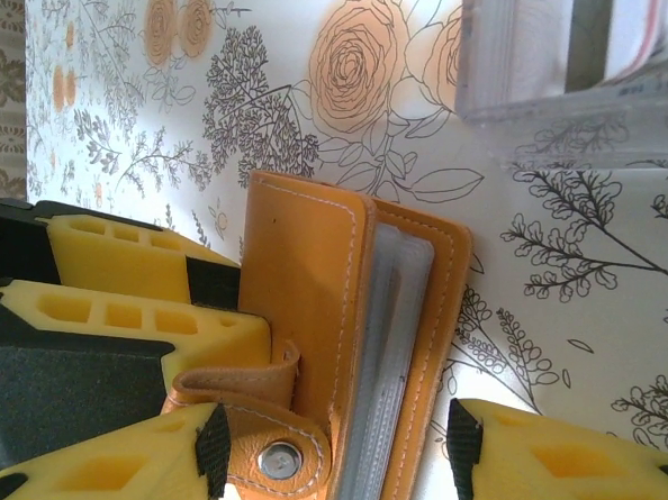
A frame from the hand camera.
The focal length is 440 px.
The distance from point 134,378 to the snap strap seen at 274,456 is 0.03 metres.
The range from the camera to the snap strap seen at 274,456 is 0.09 metres.
The depth of point 414,457 is 0.11 metres.
Ranking point 300,1 and point 438,219 by depth, the farther comes out as point 300,1.
